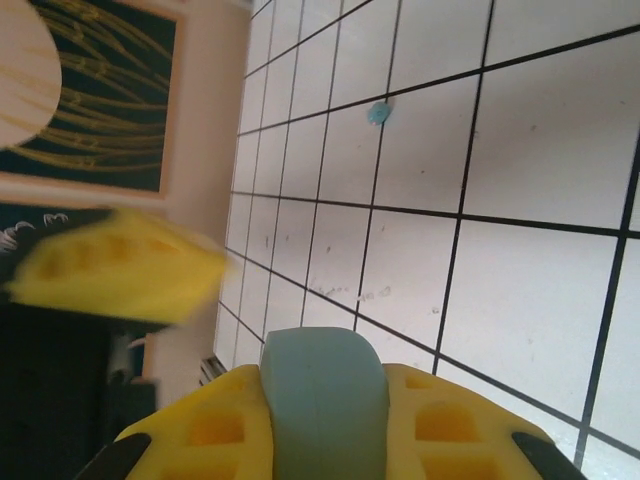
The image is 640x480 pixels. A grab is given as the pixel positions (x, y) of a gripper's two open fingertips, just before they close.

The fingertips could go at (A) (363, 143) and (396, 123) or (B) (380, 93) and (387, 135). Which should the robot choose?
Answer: B

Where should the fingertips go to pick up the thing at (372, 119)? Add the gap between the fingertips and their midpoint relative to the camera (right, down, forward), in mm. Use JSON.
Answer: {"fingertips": [[365, 126], [398, 103]], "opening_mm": 46, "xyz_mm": [55, -114, 352]}

